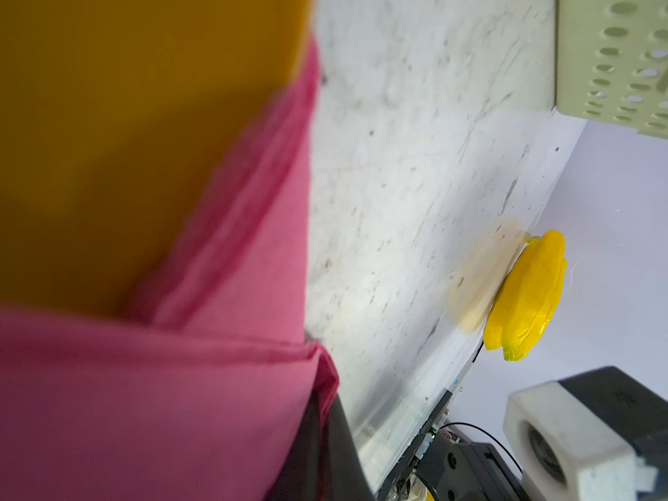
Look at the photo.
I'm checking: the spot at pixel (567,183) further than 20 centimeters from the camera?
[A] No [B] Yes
B

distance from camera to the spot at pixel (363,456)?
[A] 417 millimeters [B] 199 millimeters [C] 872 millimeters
B

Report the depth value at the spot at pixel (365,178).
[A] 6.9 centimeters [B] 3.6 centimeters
A

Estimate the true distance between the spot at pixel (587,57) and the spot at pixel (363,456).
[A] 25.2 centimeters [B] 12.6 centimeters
A

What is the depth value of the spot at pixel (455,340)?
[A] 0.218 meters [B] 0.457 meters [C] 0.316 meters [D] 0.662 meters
C

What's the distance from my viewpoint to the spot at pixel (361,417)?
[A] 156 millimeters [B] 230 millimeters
A

